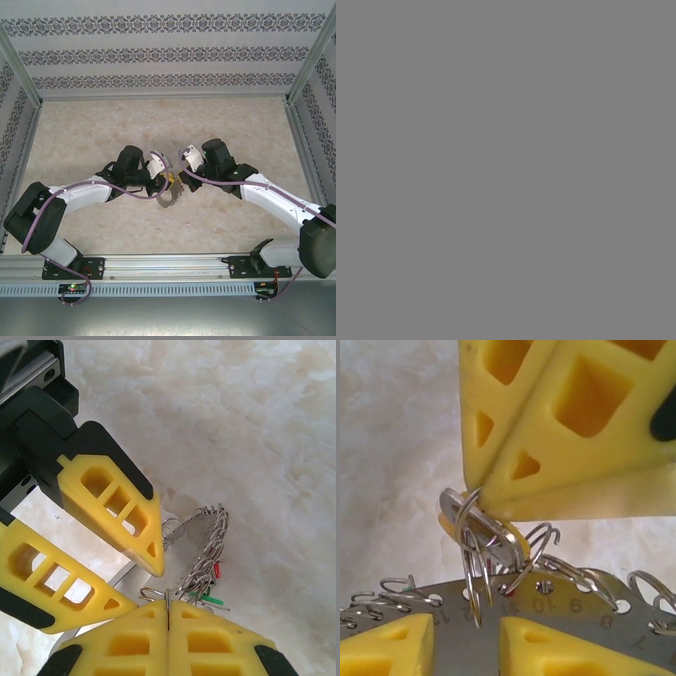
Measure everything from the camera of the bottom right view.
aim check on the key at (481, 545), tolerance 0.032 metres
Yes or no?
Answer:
yes
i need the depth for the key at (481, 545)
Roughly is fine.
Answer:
approximately 0.09 metres
